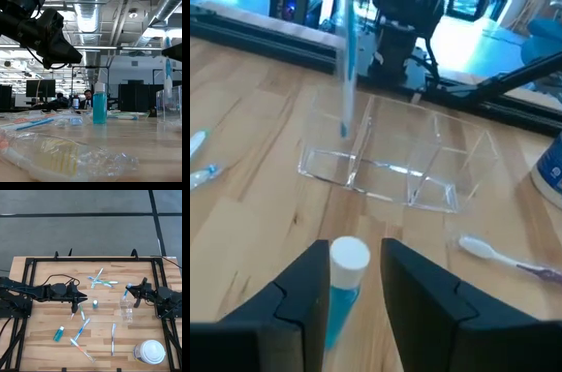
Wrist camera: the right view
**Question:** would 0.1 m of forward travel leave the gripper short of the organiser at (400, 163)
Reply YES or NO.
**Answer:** YES

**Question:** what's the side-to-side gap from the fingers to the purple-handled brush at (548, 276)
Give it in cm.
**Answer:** right 19.6 cm

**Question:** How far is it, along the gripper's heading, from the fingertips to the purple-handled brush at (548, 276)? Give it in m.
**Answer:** 0.168 m

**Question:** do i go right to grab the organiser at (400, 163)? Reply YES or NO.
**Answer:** YES

